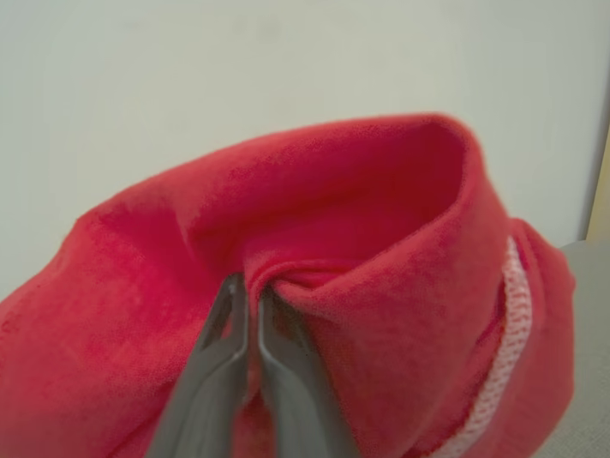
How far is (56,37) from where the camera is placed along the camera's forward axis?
0.388 metres

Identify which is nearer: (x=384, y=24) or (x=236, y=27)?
(x=236, y=27)

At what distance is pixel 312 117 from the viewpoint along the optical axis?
56.7cm

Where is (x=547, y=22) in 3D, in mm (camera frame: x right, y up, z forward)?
(442, 377, 804)

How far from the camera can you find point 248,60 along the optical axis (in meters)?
0.503

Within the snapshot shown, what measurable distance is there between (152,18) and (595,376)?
572mm

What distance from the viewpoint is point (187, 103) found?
1.559 ft

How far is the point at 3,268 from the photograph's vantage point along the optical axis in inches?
16.13

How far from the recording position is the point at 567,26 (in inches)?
33.11

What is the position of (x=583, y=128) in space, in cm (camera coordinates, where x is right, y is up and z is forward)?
(58.8, 21.3, 93.6)

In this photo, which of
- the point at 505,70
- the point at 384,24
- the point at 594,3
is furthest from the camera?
the point at 594,3

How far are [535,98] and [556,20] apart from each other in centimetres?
14.3

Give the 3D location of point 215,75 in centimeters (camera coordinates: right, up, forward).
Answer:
(-10.5, 17.8, 48.6)

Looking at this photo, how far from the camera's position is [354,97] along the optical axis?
1.979ft

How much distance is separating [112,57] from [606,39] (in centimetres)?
98.4

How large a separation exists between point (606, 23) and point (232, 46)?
84.8cm

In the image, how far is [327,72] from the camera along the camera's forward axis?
56.9 centimetres

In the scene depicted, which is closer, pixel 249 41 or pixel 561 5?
pixel 249 41

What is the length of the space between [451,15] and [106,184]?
0.561m

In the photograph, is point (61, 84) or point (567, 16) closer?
point (61, 84)

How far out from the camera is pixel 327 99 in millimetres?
580

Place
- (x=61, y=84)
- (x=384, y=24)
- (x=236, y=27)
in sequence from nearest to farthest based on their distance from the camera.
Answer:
(x=61, y=84) → (x=236, y=27) → (x=384, y=24)

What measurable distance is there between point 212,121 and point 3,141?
0.219 m
